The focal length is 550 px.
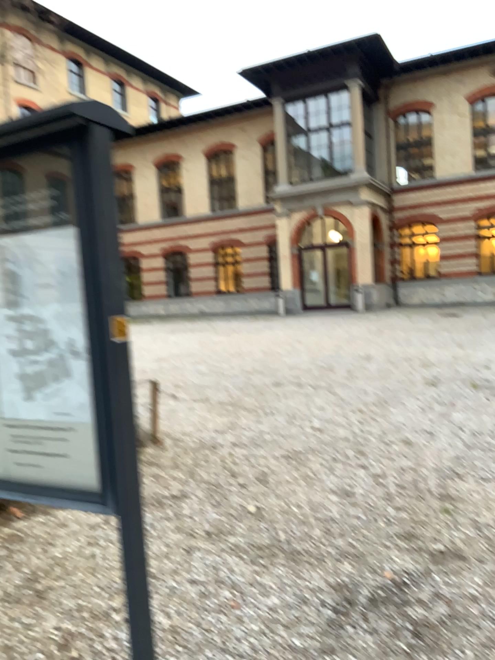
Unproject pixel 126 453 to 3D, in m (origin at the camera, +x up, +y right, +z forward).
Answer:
(-0.38, -0.35, 1.60)

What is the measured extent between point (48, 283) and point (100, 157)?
410 millimetres

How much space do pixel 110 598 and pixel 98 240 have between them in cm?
188

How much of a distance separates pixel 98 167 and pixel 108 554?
230 cm

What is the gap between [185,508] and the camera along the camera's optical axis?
361 cm

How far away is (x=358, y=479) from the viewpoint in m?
3.99

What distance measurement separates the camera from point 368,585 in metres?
2.67

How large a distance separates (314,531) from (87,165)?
251 cm

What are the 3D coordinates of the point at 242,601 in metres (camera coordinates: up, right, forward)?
(-1.29, -0.02, 2.57)

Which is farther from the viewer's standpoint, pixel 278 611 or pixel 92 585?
pixel 92 585

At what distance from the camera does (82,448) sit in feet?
5.53

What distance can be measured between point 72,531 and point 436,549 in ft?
6.95

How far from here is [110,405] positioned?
160 centimetres

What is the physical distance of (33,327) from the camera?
1.73 meters

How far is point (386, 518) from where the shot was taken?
3.37 metres

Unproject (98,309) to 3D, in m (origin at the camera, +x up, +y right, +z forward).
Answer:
(0.04, -0.43, 1.60)

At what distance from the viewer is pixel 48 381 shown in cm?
173

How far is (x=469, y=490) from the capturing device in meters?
3.73

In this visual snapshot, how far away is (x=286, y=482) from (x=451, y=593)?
61.4 inches
